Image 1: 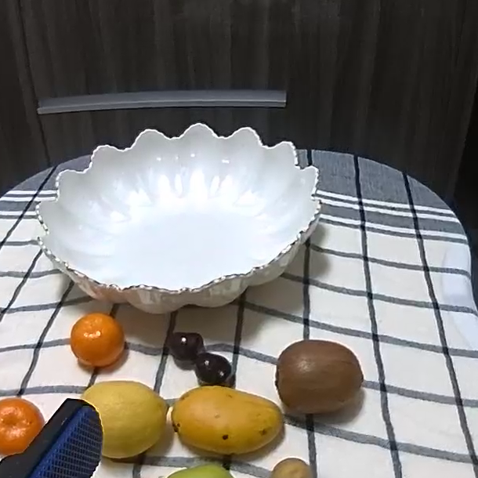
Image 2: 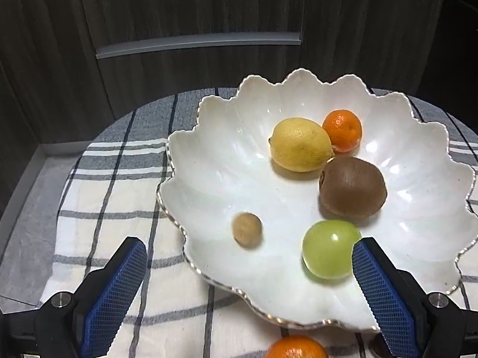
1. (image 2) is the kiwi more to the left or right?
right
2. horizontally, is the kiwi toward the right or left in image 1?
right
